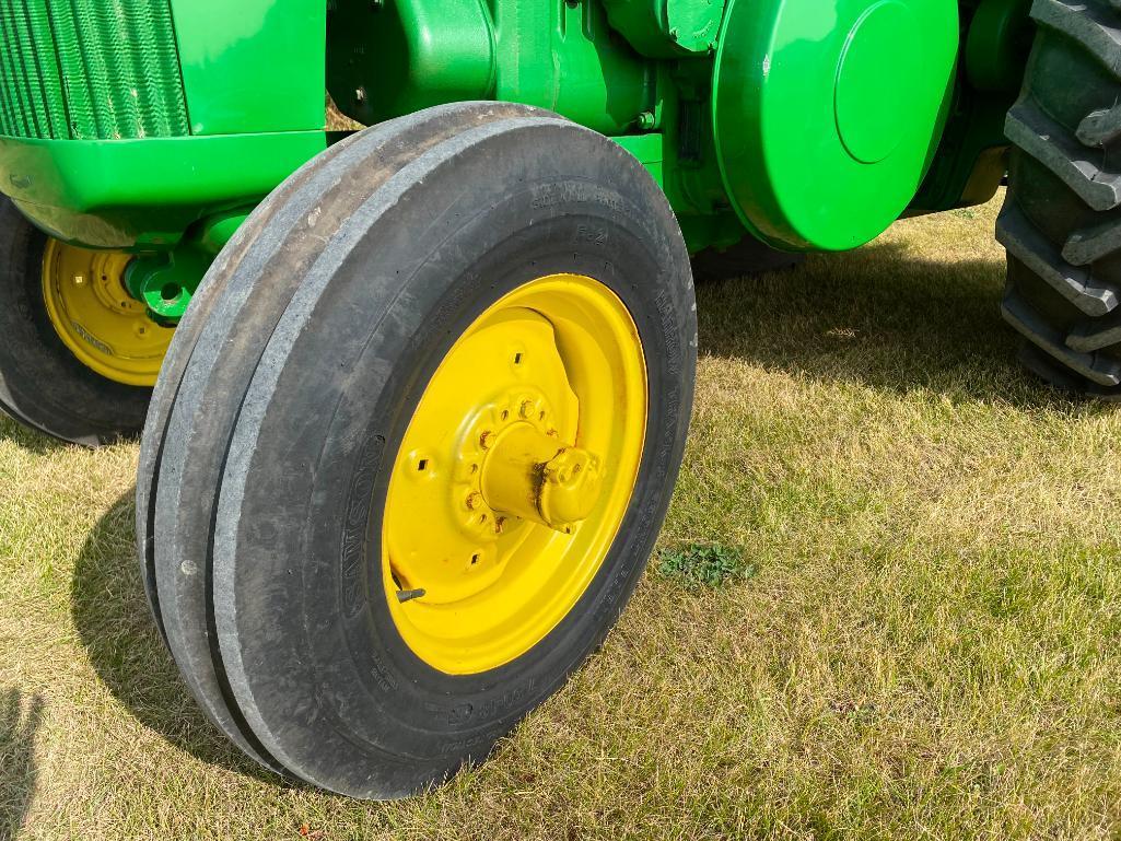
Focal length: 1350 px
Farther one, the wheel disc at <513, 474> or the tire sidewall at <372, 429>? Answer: the wheel disc
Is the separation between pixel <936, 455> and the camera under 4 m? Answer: yes
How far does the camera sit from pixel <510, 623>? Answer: 1.49 m
